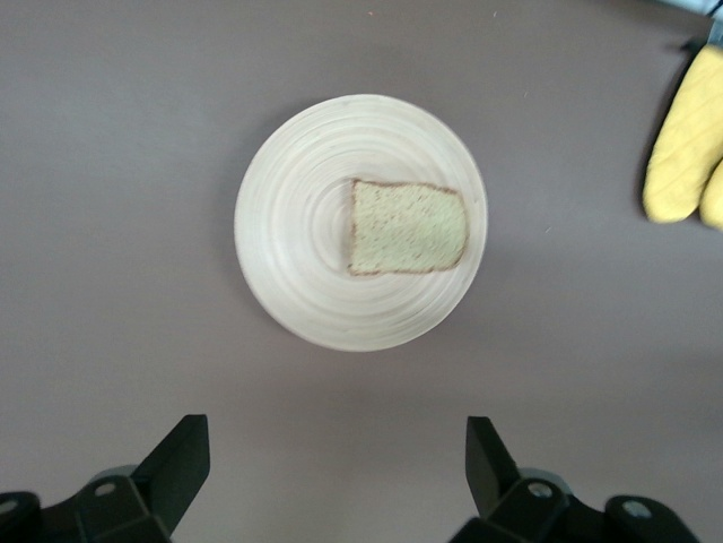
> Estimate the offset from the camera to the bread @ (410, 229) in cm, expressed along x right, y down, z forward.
(5.5, -5.8, 53.5)
